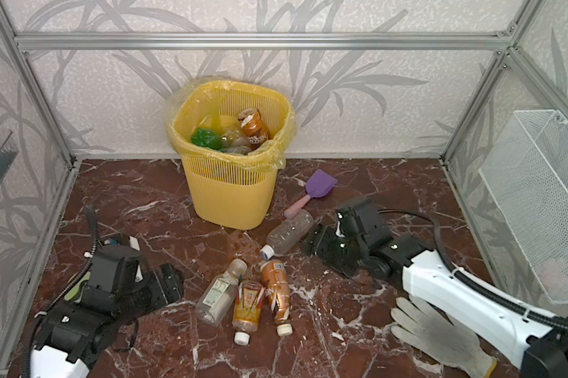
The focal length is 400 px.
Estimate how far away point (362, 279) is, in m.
0.978
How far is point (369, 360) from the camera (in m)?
0.852
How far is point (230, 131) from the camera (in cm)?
102.8
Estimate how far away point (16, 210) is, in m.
1.015
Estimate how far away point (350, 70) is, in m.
1.067
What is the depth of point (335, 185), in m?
1.153
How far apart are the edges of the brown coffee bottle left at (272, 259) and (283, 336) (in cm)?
16.9
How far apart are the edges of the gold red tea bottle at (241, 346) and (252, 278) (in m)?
0.145
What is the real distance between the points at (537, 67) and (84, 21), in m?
1.063
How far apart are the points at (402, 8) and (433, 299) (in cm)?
70.4
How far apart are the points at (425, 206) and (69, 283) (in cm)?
95.0
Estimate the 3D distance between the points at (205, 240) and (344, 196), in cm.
42.1
